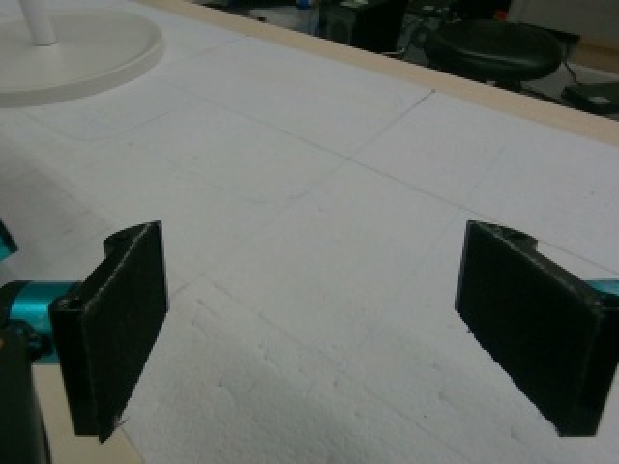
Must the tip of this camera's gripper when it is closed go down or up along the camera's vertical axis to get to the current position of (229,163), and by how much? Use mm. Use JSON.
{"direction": "up", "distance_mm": 48}

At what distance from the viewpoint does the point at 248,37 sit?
418 mm

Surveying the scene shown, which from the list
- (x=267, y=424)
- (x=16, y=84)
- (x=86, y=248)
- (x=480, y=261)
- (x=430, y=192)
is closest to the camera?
(x=480, y=261)

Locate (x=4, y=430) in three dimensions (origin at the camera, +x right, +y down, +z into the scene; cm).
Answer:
(-3.4, 2.2, 4.3)

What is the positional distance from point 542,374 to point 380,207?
15.4cm

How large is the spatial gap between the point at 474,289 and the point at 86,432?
0.09 m

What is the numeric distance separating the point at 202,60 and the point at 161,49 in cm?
4.1

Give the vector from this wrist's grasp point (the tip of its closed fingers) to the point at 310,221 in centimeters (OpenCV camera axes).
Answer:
(0.2, -1.2, 10.4)

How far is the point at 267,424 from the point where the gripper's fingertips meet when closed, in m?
0.07

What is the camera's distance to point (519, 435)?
145mm

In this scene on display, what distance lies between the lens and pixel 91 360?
0.06 metres

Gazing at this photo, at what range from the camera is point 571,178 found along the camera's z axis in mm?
261

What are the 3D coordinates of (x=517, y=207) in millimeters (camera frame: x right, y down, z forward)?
(111, -13, 237)

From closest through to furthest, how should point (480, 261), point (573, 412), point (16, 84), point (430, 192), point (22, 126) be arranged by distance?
point (573, 412) → point (480, 261) → point (430, 192) → point (22, 126) → point (16, 84)

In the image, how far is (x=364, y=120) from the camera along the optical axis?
300mm

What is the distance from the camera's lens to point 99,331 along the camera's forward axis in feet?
0.22

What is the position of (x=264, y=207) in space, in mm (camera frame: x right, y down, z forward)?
(-24, -13, 222)

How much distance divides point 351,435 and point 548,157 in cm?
22.3

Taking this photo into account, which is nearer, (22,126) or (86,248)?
(86,248)

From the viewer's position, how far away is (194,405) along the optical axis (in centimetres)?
14.2

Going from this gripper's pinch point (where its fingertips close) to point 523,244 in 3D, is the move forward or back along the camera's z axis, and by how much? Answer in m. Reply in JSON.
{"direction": "back", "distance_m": 0.022}

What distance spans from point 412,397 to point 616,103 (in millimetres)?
1665

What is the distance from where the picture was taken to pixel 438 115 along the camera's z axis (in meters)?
0.31

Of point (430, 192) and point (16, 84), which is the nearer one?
point (430, 192)

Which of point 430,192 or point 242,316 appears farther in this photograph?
point 430,192

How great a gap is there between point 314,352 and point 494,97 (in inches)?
10.78

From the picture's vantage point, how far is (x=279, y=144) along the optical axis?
271 millimetres
